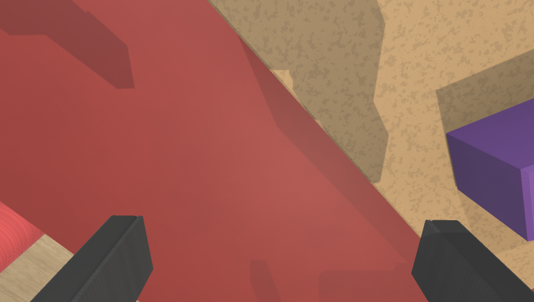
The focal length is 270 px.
Please give the horizontal and the vertical move that line up the jaws with the box seen at (402, 90). Use cm. Roughly is fine. Just the number. Use signs: + is right and up.

5, 4

How far ahead of the fingertips is the point at (301, 117), measured along the gripper's pointing direction, in cm? Roughly is fine. Just the number.

11

What is the current distance between the fingertips and the point at (506, 245), in cm? Roughly is fine. Just the number.

12

Give the two-axis move, ignoring depth, that centers the gripper on the point at (502, 104). Use cm. Roughly is fine. Just the number. Positive means right and up.

9, 4

Gripper aimed at the point at (301, 117), within 1 centimeter? (yes/no)

no

I need the approach-axis distance from the fingertips to the box seen at (402, 90). Use cm. Roughly is fine. Just the number.

3

